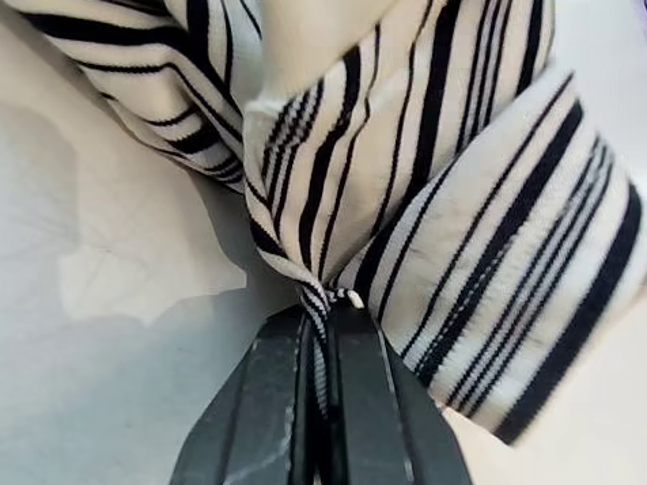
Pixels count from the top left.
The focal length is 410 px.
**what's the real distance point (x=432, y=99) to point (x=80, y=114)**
7.9 centimeters.

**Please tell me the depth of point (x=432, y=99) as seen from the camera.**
9.0 centimeters.

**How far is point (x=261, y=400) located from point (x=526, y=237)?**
6.3 centimeters.

